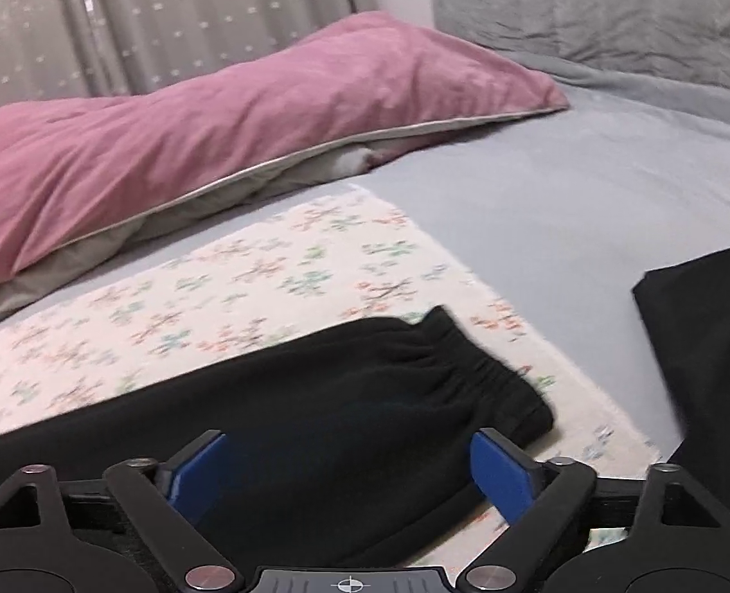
In camera coordinates, the spot at pixel x=465, y=1 has a depth of 115.1 cm.
The spot at pixel x=123, y=227 lies at roughly 58.7 cm from the camera.
The depth of the spot at pixel x=468, y=531 is 18.7 cm.
The camera sees the spot at pixel x=643, y=465 at a depth of 19.1 cm.
The spot at pixel x=466, y=123 lies at roughly 67.4 cm from the camera.
The spot at pixel x=123, y=227 and the spot at pixel x=468, y=531 are 58.0 cm apart.
The camera depth at the spot at pixel x=586, y=200 is 42.7 cm.
Measured in 3D, the distance from the spot at pixel x=643, y=465 to the spot at pixel x=466, y=123 is 59.0 cm.
